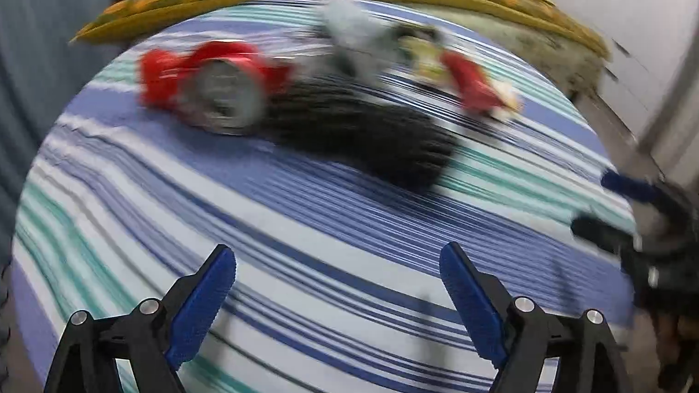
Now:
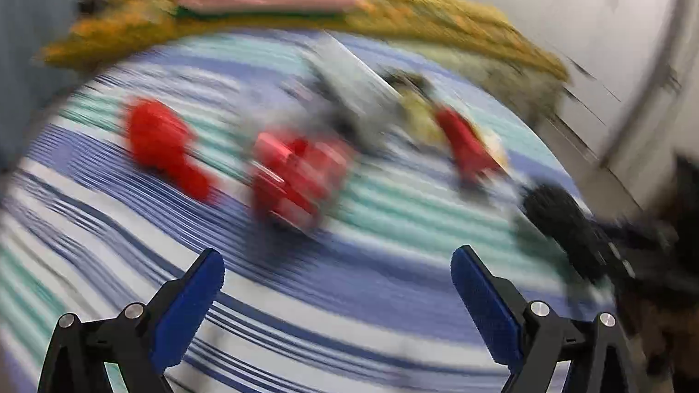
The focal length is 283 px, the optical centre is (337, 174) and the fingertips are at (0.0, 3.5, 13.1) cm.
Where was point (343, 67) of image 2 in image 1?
[344, 13]
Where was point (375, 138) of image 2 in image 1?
[374, 75]
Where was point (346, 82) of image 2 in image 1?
[344, 25]
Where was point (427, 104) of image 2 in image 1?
[435, 48]
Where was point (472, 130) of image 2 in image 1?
[479, 73]
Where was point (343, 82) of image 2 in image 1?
[339, 24]
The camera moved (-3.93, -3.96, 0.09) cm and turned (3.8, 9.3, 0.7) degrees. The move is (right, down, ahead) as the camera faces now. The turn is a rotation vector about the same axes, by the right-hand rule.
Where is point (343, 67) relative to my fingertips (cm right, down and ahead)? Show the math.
In image 1: (344, 13)
Lens distortion: large, but it mostly cancels out here
Corrected for the turn = (344, 13) rotated by (-3.8, -9.3, -0.7) degrees = (297, 36)
Disparity in x = 297 − 343 = -46 px
Pixels from centre = 297 − 337 = -40 px
Depth = (focal length × move right − pixels from centre × move ahead) / disparity = (283 × (-3.93) − (-40) × 0.09) / (-46) = (-1112.19 − (-3.6)) / (-46) = -1108.59 / (-46) = 24.1 cm
Right of the camera ≈ 0.5 cm
Down from the camera ≈ -9.6 cm
From the fingertips = (right, down, depth) − fingertips = (0.5, -9.6, 24.1) − (0.0, 3.5, 13.1) = (0.5, -13.1, 11.0) cm
Would closing now pinch that exact spot? no
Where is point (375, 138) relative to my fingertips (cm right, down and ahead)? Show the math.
In image 1: (374, 75)
Lens distortion: small
Corrected for the turn = (374, 75) rotated by (-3.8, -9.3, -0.7) degrees = (326, 96)
Disparity in x = 326 − 375 = -49 px
Pixels from centre = 326 − 337 = -11 px
Depth = (focal length × move right − pixels from centre × move ahead) / disparity = (283 × (-3.93) − (-11) × 0.09) / (-49) = (-1112.19 − (-0.99)) / (-49) = -1111.2 / (-49) = 22.7 cm
Right of the camera = (x − centre x) × depth / focal length = (375 − 337) × 22.7 / 283 = 3.0 cm
Down from the camera = (y − centre y) × depth / focal length = (138 − 174) × 22.7 / 283 = -2.9 cm
From the fingertips = (right, down, depth) − fingertips = (3.0, -2.9, 22.7) − (0.0, 3.5, 13.1) = (3.0, -6.4, 9.6) cm
Would closing now pinch that exact spot? no
